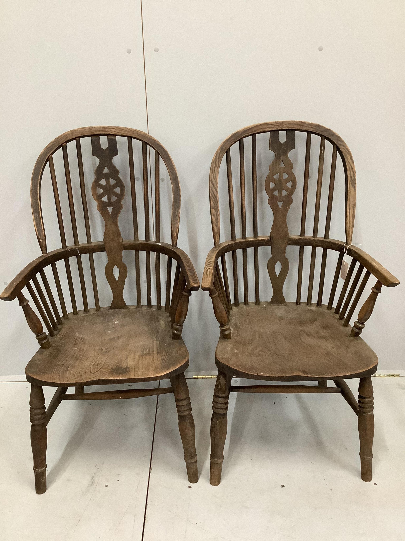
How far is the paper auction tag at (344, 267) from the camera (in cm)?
150.0
